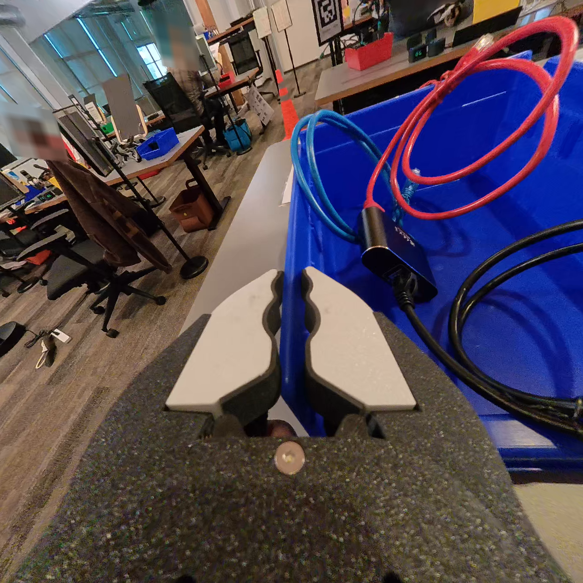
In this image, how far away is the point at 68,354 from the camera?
1.78 m

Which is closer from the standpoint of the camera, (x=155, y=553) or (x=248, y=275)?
(x=155, y=553)

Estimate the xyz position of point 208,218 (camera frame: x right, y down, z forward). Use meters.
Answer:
(-0.800, -0.709, 2.366)

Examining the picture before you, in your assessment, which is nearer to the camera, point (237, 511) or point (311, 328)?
point (237, 511)

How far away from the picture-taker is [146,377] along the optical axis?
0.230 ft

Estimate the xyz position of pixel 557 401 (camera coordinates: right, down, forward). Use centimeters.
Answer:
(12.4, 5.2, 11.5)

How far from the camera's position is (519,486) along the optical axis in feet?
0.41

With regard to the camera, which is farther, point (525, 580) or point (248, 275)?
point (248, 275)

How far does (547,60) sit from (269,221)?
304mm

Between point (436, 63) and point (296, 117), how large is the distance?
2.16 metres

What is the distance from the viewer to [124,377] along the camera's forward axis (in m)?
1.46

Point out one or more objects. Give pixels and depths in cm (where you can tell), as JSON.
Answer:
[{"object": "small black switch", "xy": [394, 252], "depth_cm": 16.8}, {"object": "blue bin", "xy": [511, 340], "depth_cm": 17.0}, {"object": "black cable", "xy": [467, 372]}, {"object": "blue cord", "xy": [315, 176]}, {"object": "coiled red cord", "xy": [471, 208]}]

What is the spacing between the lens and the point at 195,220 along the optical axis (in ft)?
7.73

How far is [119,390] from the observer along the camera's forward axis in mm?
1405

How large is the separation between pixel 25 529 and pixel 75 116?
200.7cm

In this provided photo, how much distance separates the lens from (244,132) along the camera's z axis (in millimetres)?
3452

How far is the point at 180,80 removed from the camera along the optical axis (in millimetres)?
2887

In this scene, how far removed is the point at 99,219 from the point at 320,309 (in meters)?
1.75
